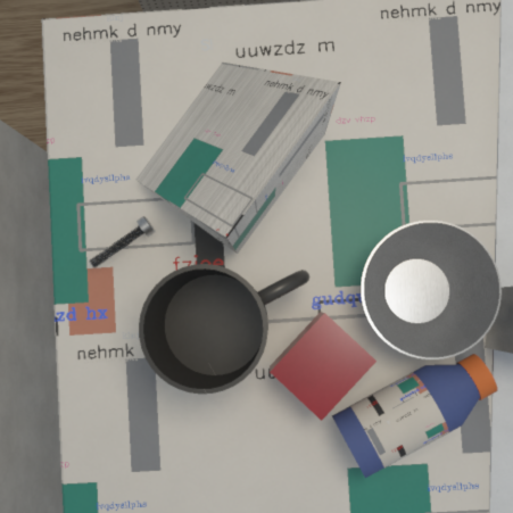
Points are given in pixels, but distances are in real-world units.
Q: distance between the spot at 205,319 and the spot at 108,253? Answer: 0.09 meters.
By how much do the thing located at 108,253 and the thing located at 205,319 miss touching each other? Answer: 0.04 meters.
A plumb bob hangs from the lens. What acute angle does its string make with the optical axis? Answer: 5°.
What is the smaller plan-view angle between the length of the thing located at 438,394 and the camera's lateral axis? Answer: 28°.
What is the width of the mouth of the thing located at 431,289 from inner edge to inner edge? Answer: 0.09 meters.
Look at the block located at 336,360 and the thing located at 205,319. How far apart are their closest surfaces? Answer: 0.01 meters.
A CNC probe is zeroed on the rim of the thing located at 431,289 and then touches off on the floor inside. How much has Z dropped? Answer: 0.04 meters.
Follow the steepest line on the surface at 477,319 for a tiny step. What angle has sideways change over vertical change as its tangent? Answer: 28°.
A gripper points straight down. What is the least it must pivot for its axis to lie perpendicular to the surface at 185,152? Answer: 49°.
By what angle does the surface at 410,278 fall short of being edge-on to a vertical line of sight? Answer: 90°.
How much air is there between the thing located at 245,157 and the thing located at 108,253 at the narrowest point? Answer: 0.02 meters.
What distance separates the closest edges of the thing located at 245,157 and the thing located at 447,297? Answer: 0.08 meters.
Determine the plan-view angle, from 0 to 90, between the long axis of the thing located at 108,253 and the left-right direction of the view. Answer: 35°.
